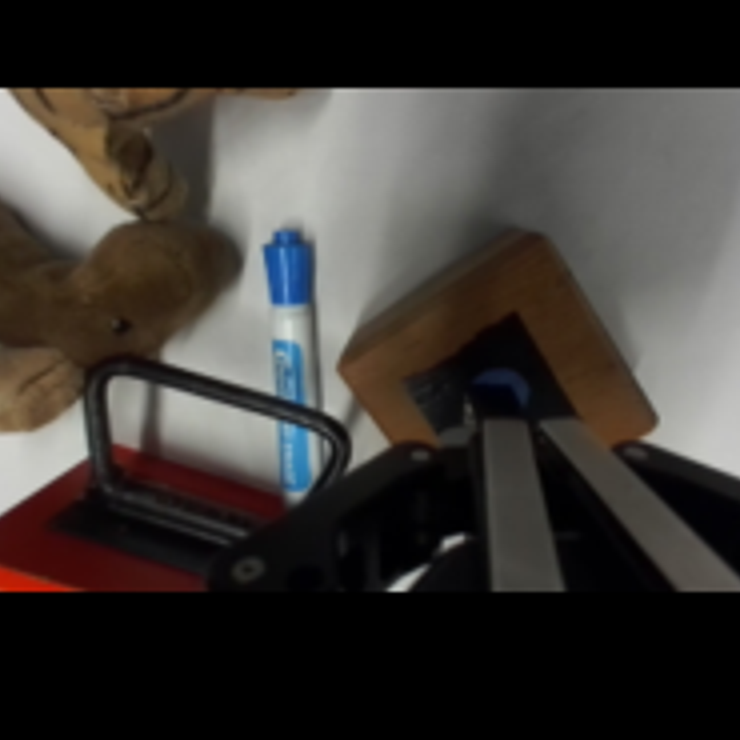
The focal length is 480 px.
Find any block. Give the pixel, then the depth in mm.
Answer: column 550, row 322, 159 millimetres
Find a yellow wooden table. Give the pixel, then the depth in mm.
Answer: I can't find the yellow wooden table in this picture.
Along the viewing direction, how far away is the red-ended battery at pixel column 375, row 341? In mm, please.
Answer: No red-ended battery in view, so I can't say.
distance from camera to the spot at pixel column 350, row 310? In mm, please.
Answer: ~204 millimetres
